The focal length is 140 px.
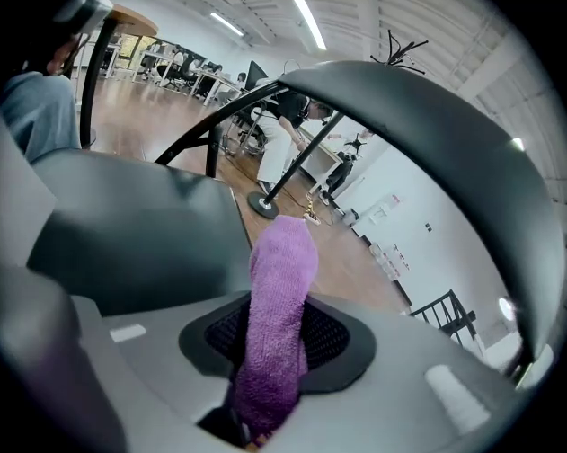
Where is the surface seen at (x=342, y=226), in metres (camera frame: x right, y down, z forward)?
(1.027, 0.010, 2.245)

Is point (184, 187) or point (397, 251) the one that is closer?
point (184, 187)

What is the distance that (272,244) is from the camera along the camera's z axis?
0.098 meters

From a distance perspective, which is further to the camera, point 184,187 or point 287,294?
point 184,187

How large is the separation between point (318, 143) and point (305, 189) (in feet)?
4.905

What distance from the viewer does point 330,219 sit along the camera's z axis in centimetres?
200.7

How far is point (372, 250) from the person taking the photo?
258.3 centimetres

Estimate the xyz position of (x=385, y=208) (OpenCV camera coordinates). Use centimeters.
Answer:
(200.2, -35.6, 230.9)

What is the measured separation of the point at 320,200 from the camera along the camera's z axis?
2346 mm

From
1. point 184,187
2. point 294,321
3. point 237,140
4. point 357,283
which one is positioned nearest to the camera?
point 294,321

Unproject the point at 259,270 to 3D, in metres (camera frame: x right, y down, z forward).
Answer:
(-0.017, 0.032, 0.094)

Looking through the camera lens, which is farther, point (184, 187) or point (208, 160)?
point (208, 160)

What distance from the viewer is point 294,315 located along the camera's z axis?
0.080 meters

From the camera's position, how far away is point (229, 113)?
17.5 cm

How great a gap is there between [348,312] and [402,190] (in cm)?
311.1

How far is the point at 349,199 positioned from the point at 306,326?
2882mm

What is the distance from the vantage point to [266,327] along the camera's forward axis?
7.3cm

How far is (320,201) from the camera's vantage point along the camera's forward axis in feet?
7.544

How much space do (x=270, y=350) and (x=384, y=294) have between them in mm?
2356

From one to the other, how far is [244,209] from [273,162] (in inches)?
20.87

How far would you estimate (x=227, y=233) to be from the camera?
0.602ft

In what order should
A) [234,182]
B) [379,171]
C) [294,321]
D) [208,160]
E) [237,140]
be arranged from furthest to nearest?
[379,171] > [237,140] > [234,182] > [208,160] > [294,321]

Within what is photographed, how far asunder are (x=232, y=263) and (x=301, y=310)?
0.353ft
